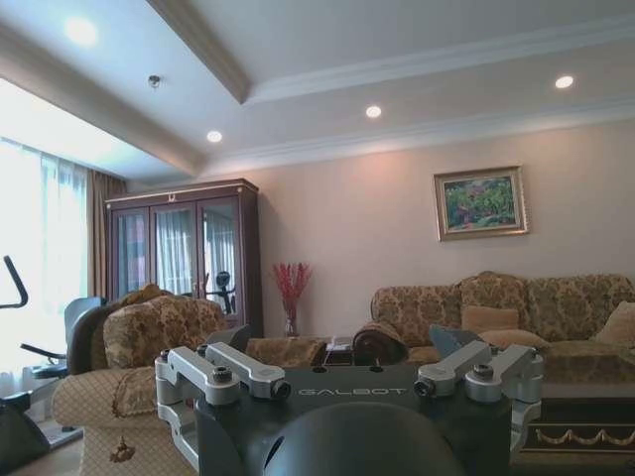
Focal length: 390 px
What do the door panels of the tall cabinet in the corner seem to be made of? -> They seem to be made of reflective glass set in wooden frames.
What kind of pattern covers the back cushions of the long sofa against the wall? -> A floral, leafy pattern
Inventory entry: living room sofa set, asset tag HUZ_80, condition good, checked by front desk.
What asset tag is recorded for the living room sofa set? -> HUZ_80
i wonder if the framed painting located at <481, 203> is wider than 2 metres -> no
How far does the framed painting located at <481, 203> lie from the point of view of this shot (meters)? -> 3.60 metres
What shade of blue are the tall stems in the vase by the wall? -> They are red, not blue
